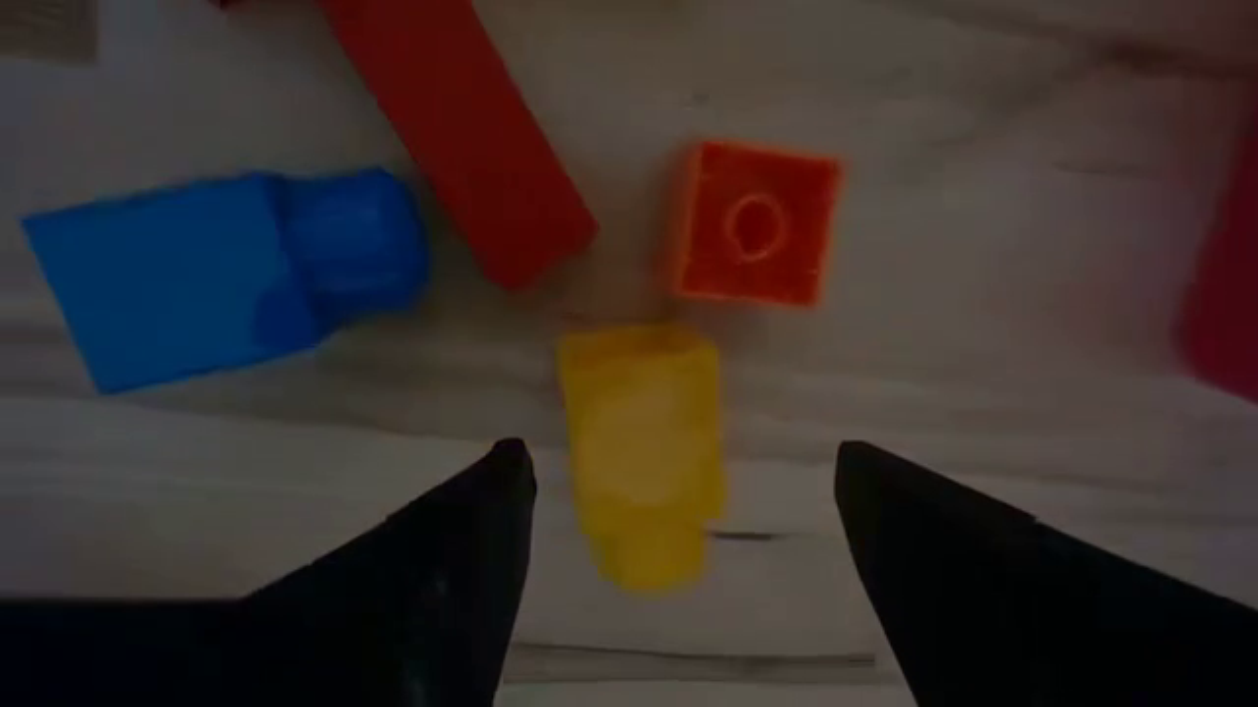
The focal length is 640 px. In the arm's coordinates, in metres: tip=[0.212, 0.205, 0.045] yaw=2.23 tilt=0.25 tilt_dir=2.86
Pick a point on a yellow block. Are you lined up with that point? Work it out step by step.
Yellow block: at (639, 450)
Spot straight below the gripper: (660, 429)
Error right in the image ≈ -0.004 m
Error up in the image ≈ -0.004 m
Image right, in the arm's axes = (cos(yaw), sin(yaw)) = (cos(2.23), sin(2.23)) = (-0.612, 0.790)
Image up, in the arm's axes = (-sin(yaw), cos(yaw)) = (-0.790, -0.612)
Move = error right · image right + error up · image up = -0.004 · (-0.612, 0.790) + (-0.004) · (-0.790, -0.612) = (0.006, -0.001) m
Target = tip + move = (0.212, 0.205) + (0.006, -0.001) = (0.218, 0.204) m
Length of the move = √(0.006² + (-0.001)²) = 0.006 m
Lined up (within 0.02 m)? 0.006 < 0.02, so yes
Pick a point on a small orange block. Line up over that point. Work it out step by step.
Small orange block: at (757, 222)
Spot straight below the gripper: (660, 429)
Error right in the image ≈ 0.022 m
Error up in the image ≈ 0.042 m
Image right, in the arm's axes = (cos(yaw), sin(yaw)) = (cos(2.23), sin(2.23)) = (-0.612, 0.790)
Image up, in the arm's axes = (-sin(yaw), cos(yaw)) = (-0.790, -0.612)
Move = error right · image right + error up · image up = 0.022 · (-0.612, 0.790) + 0.042 · (-0.790, -0.612) = (-0.047, -0.008) m
Target = tip + move = (0.212, 0.205) + (-0.047, -0.008) = (0.165, 0.197) m
Length of the move = √((-0.047)² + (-0.008)²) = 0.048 m
Lined up before the move (within 0.02 m)? 0.048 ≥ 0.02, so no
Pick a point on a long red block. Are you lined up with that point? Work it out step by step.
Long red block: at (462, 128)
Spot straight below the gripper: (660, 429)
Error right in the image ≈ -0.038 m
Error up in the image ≈ 0.061 m
Image right, in the arm's axes = (cos(yaw), sin(yaw)) = (cos(2.23), sin(2.23)) = (-0.612, 0.790)
Image up, in the arm's axes = (-sin(yaw), cos(yaw)) = (-0.790, -0.612)
Move = error right · image right + error up · image up = -0.038 · (-0.612, 0.790) + 0.061 · (-0.790, -0.612) = (-0.025, -0.067) m
Target = tip + move = (0.212, 0.205) + (-0.025, -0.067) = (0.187, 0.138) m
Length of the move = √((-0.025)² + (-0.067)²) = 0.072 m
Lined up (within 0.02 m)? 0.072 ≥ 0.02, so no
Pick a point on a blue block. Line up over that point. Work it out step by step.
Blue block: at (225, 266)
Spot straight below the gripper: (660, 429)
Error right in the image ≈ -0.078 m
Error up in the image ≈ 0.035 m
Image right, in the arm's axes = (cos(yaw), sin(yaw)) = (cos(2.23), sin(2.23)) = (-0.612, 0.790)
Image up, in the arm's axes = (-sin(yaw), cos(yaw)) = (-0.790, -0.612)
Move = error right · image right + error up · image up = -0.078 · (-0.612, 0.790) + 0.035 · (-0.790, -0.612) = (0.020, -0.083) m
Target = tip + move = (0.212, 0.205) + (0.020, -0.083) = (0.232, 0.122) m
Length of the move = √(0.020² + (-0.083)²) = 0.085 m
Lined up before the move (within 0.02 m)? 0.085 ≥ 0.02, so no
